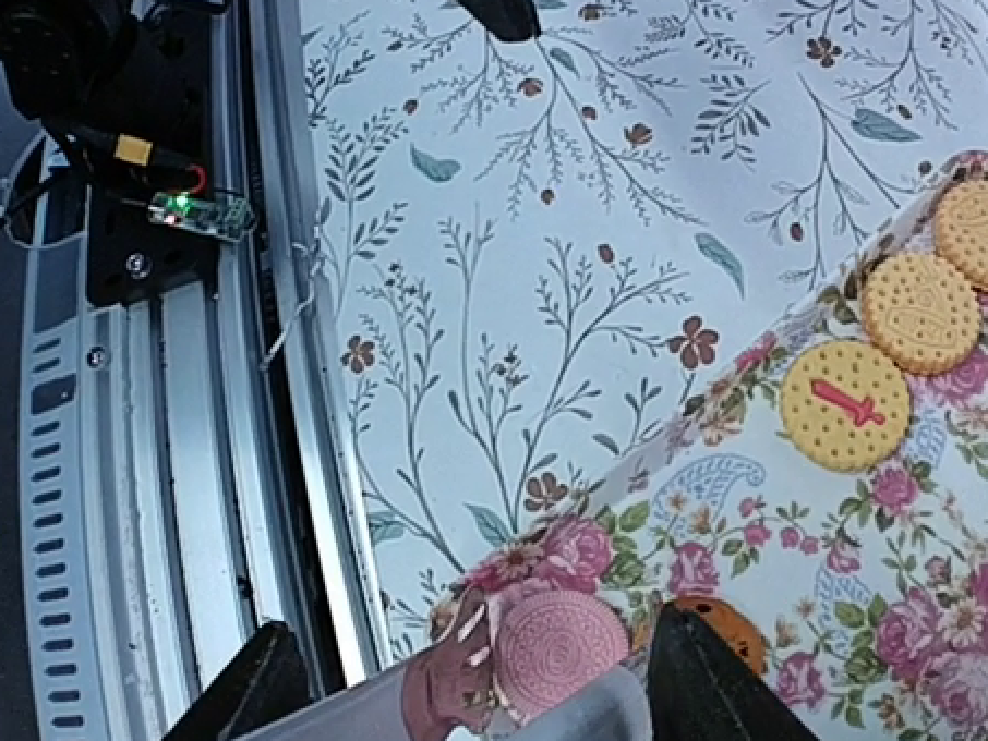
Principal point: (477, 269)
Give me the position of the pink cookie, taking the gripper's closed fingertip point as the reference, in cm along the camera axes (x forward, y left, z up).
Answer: (12.6, -2.7, -6.7)
